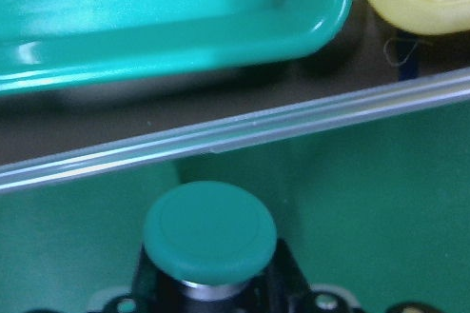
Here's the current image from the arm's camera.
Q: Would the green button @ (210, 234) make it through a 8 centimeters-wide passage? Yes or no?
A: Yes
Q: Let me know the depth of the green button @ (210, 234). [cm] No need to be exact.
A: 14 centimeters
